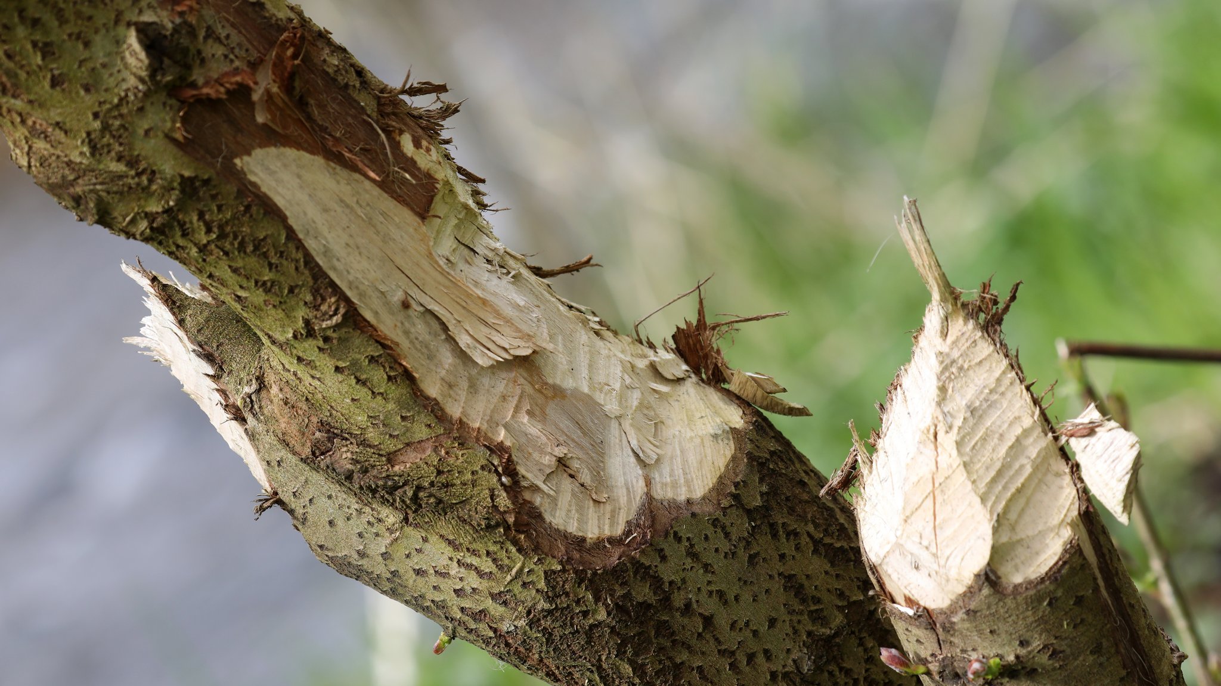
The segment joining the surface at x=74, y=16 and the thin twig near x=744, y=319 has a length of 15.6 cm.
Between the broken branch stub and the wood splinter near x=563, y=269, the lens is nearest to the broken branch stub.
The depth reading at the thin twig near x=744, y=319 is 29.2 cm.
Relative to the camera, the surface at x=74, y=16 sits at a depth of 20.2 cm.
